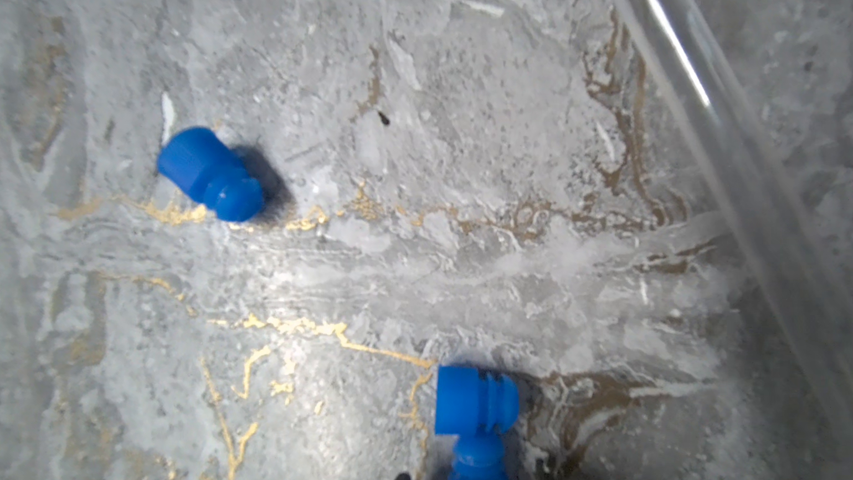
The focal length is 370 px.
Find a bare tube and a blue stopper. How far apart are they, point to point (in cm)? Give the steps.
Bare tube: pixel (830, 338), depth ≈ 9.9 cm
Blue stopper: pixel (199, 162), depth ≈ 9.1 cm
Difference in the image plane ≈ 16.7 cm
Depth difference = 9.9 − 9.1 = 0.8 cm
Distance = √(difference in the image plane² + depth difference²) = √(16.7² + 0.8²) = 16.7 cm
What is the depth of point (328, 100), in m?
0.103
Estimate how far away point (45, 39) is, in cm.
10.7
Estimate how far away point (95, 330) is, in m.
0.107
